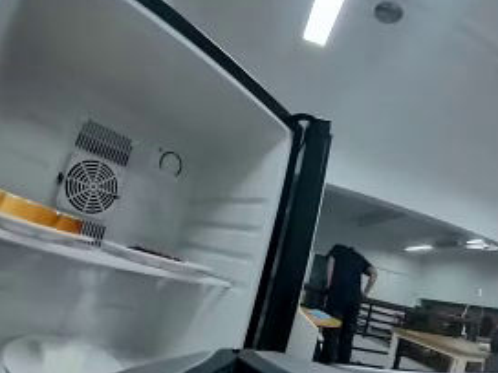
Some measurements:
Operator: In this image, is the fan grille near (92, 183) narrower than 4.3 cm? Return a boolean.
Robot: false
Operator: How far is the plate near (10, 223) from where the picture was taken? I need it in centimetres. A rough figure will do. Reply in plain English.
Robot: It's about 19 cm away.
